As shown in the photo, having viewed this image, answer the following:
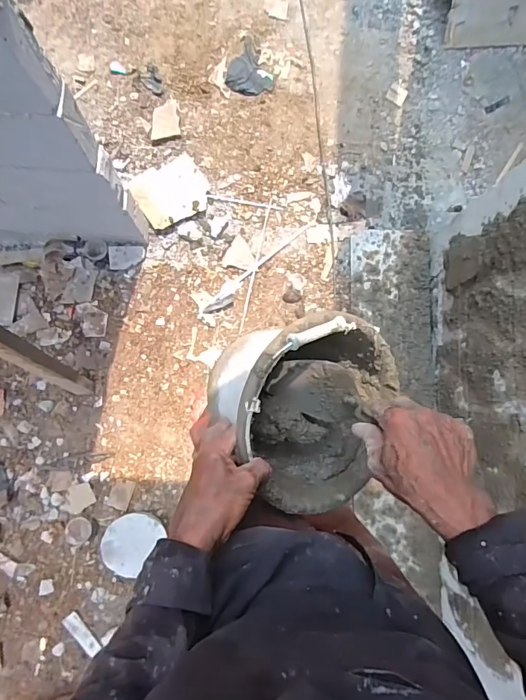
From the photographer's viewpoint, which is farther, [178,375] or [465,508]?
[178,375]

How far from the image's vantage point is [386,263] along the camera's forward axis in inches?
57.34

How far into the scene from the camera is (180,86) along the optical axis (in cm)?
150.3

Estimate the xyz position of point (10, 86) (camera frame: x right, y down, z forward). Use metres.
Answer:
(-0.425, -0.443, 0.724)

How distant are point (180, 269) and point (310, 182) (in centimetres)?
56.0

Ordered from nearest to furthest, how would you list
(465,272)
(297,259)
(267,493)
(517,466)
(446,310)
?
1. (267,493)
2. (517,466)
3. (465,272)
4. (446,310)
5. (297,259)

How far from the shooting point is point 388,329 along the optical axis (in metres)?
1.430

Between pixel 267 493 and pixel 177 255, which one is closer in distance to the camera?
pixel 267 493

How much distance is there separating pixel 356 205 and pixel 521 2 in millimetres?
932

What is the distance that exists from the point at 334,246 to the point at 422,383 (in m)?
0.554

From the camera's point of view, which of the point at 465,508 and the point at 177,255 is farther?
the point at 177,255

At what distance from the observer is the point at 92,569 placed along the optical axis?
134.1 cm

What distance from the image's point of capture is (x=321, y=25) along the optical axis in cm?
156.6

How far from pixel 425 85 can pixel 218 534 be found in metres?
1.787

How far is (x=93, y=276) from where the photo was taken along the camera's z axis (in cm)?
143.4

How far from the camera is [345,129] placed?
1.572 meters

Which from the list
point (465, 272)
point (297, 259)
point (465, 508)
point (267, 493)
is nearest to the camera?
point (465, 508)

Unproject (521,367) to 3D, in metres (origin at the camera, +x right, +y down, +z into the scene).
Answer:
(0.577, 0.040, 0.959)

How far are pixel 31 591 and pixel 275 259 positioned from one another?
51.67 inches

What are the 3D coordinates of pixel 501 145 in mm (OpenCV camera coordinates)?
(888, -763, 1602)

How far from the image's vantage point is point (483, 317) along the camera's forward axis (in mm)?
1125

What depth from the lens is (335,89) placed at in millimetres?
1568

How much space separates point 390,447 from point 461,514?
8.6 centimetres
